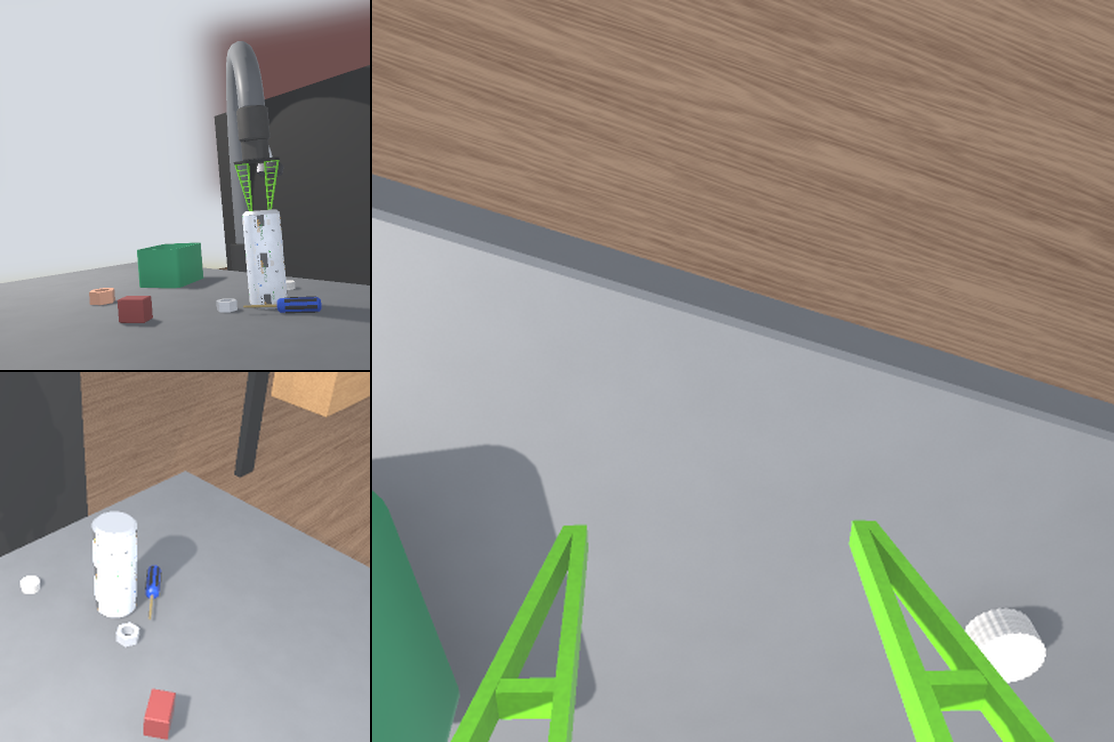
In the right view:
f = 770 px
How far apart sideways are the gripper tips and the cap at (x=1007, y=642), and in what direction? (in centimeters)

That's 11.4 centimeters to the right.

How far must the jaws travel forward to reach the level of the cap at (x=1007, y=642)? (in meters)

Around 0.101 meters forward.

